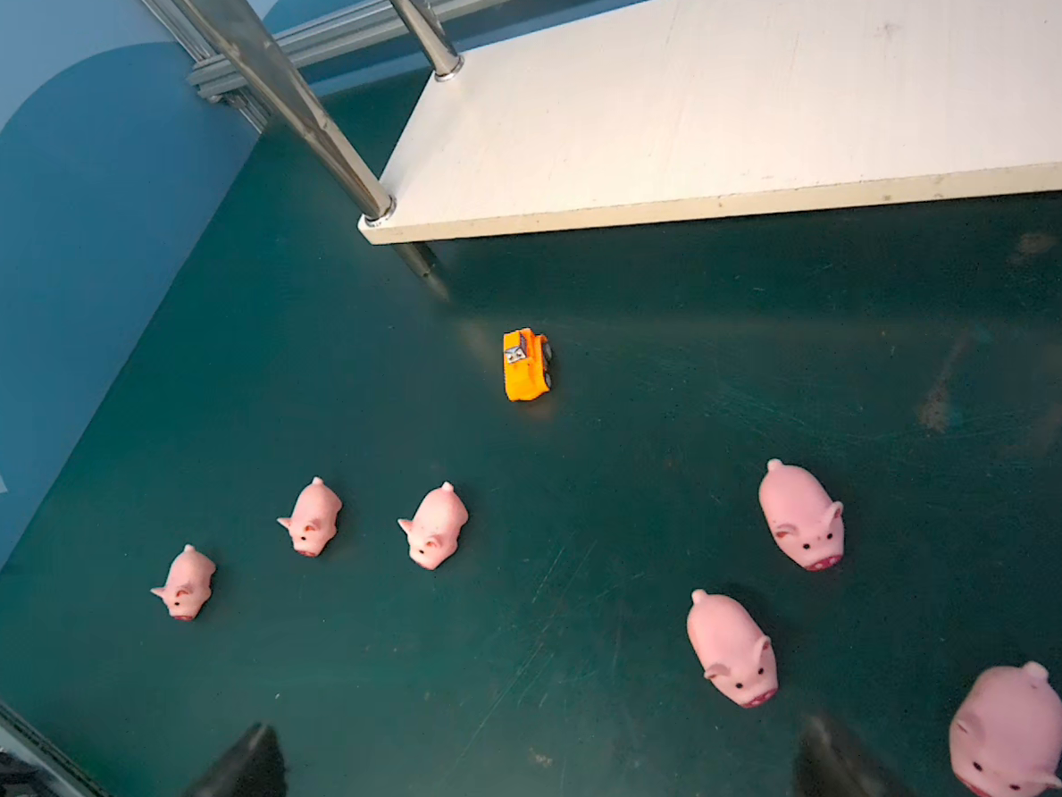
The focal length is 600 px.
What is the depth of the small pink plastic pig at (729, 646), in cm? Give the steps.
True size ≈ 3.1 cm
Edge pixels: (703, 669), (756, 624)
Apparent size = √((756 − 703)² + (669 − 624)²) = 70 px
Distance = focal length × true size / apparent size = 600 × 3.1 / 70 = 26.6 cm
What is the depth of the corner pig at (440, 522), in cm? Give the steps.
True size ≈ 4.3 cm
Edge pixels: (409, 550), (463, 503)
Apparent size = √((463 − 409)² + (550 − 503)²) = 72 px
Distance = focal length × true size / apparent size = 600 × 4.3 / 72 = 35.8 cm
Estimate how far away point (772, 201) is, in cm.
33.5
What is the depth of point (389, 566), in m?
0.404
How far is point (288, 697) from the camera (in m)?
0.392
